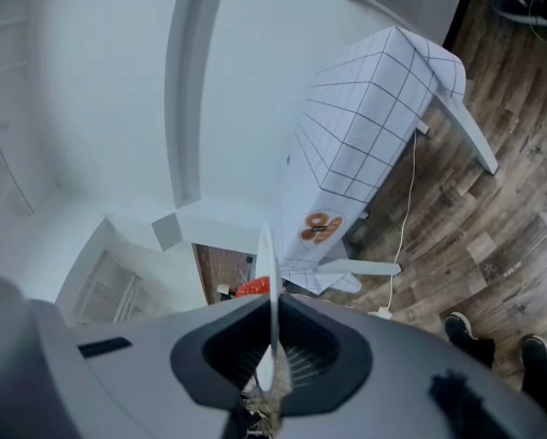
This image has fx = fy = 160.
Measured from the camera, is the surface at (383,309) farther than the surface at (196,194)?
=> nope
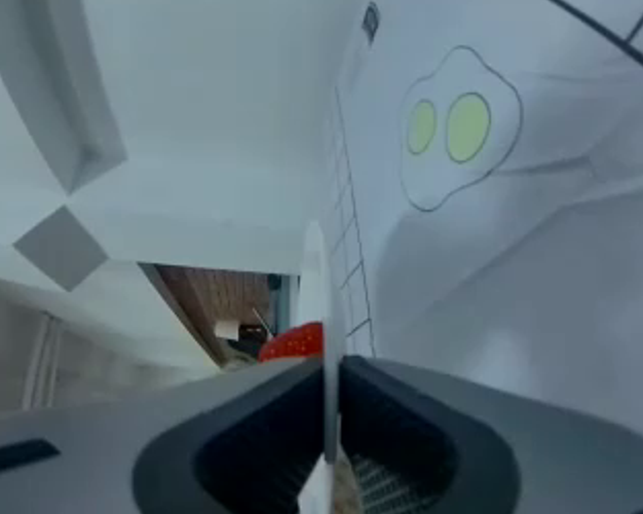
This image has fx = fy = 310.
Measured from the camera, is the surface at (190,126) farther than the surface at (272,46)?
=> yep
